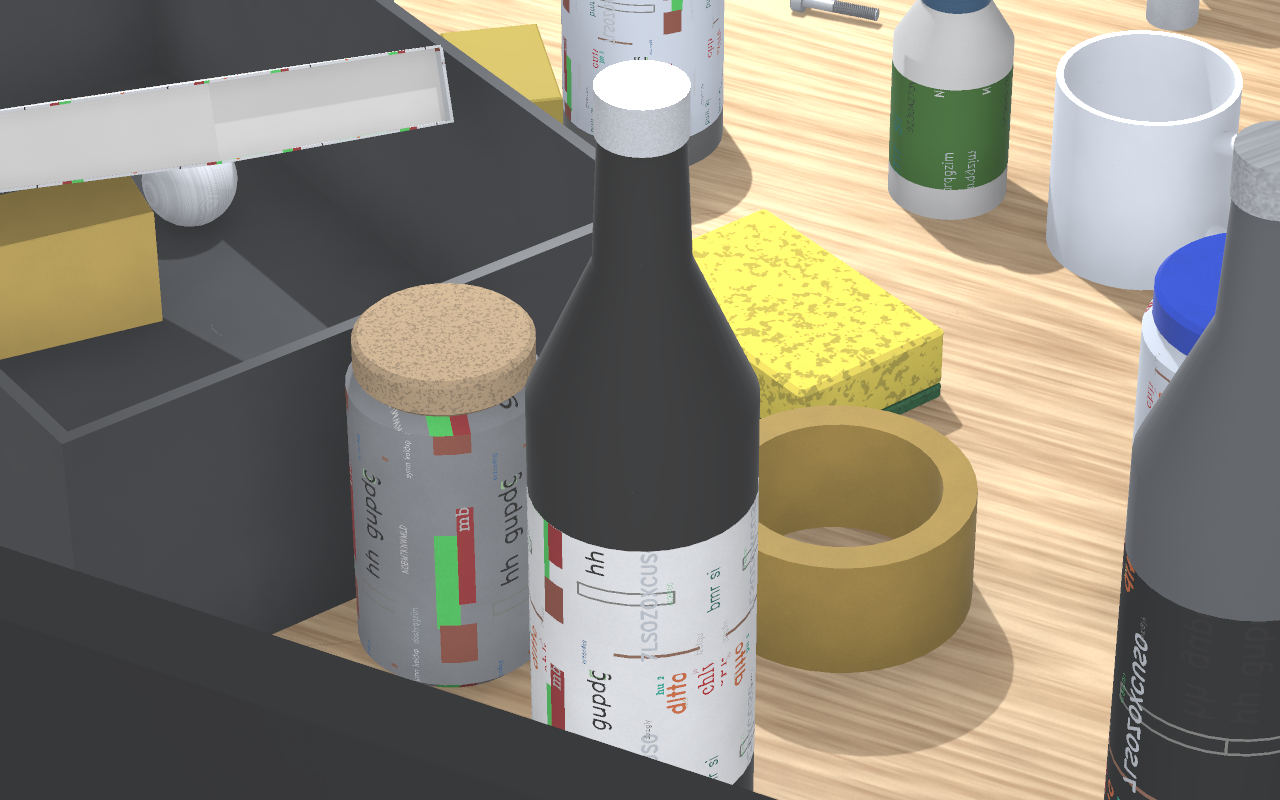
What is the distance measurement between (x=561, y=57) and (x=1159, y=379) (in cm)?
47.7

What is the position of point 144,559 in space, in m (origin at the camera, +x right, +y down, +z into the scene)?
(-0.176, 0.057, 1.502)

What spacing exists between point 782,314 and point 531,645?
297 millimetres

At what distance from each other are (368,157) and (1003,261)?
268mm

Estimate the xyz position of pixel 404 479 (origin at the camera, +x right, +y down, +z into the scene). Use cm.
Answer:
(-8.2, 2.8, 147.5)

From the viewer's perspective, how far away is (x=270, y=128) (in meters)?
1.553

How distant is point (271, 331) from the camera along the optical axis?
1.716 metres

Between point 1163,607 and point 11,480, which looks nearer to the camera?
point 1163,607

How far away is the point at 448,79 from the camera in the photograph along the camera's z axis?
1.674 metres

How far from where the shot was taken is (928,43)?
1747mm

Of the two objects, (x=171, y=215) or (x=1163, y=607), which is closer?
(x=1163, y=607)

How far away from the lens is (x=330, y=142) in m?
1.578

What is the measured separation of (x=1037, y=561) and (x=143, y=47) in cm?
51.6

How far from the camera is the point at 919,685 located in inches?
60.39

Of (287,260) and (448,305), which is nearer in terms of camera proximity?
(448,305)

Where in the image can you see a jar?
(441, 482)

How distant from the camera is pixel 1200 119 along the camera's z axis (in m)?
1.702

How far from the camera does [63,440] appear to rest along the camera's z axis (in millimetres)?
1454
